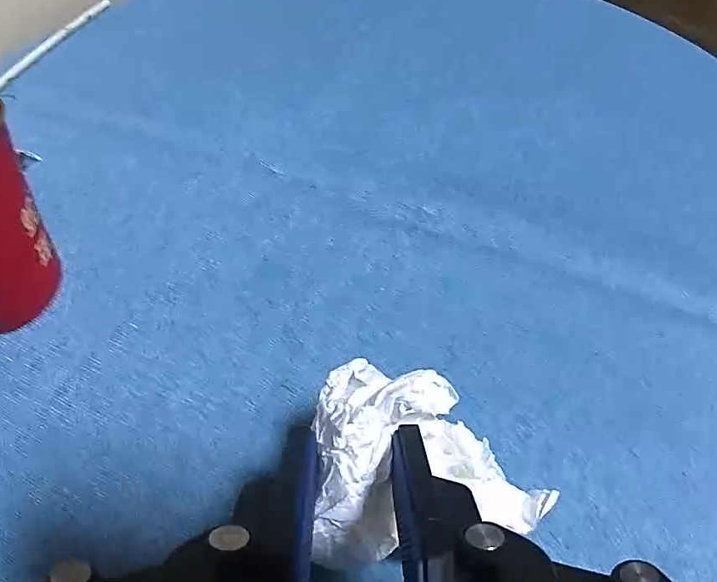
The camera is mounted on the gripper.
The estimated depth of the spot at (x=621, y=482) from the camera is 15.6 centimetres.
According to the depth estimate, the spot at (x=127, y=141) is 26.7 centimetres from the camera.
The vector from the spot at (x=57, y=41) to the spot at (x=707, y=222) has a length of 52.1 centimetres.
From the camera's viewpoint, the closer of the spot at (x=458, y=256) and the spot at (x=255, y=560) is the spot at (x=255, y=560).
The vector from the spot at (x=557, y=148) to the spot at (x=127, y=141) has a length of 24.6 centimetres.
